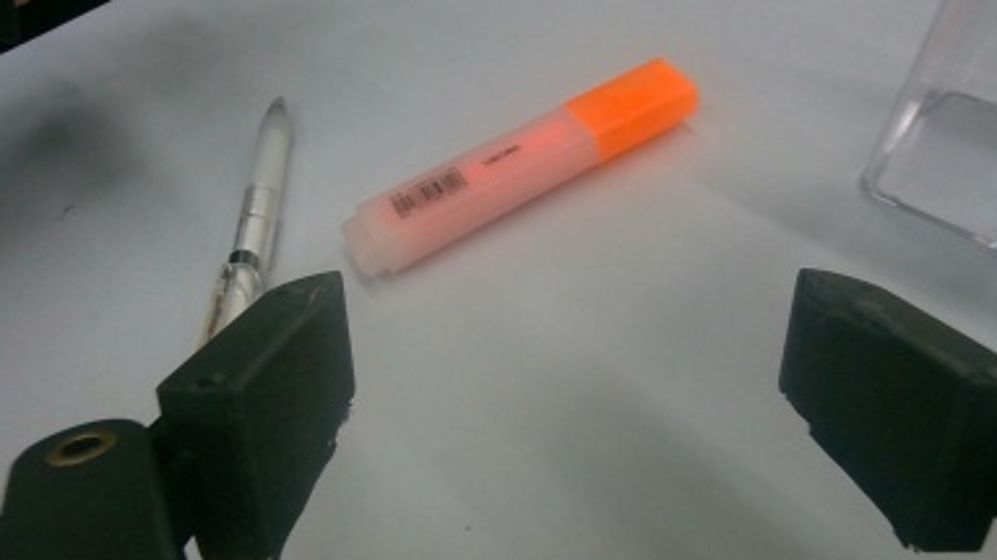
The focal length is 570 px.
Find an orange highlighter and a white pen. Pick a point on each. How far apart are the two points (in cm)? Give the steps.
Orange highlighter: at (423, 214), depth ≈ 16.8 cm
White pen: at (238, 287), depth ≈ 16.7 cm
Gap in the image plane ≈ 5.9 cm
Depth gap = 16.8 - 16.7 = 0.1 cm
Total distance = √(gap in the image plane² + depth gap²) = √(5.9² + 0.1²) = 5.9 cm
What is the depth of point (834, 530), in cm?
12.0
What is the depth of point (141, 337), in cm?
17.4
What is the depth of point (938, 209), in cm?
15.8
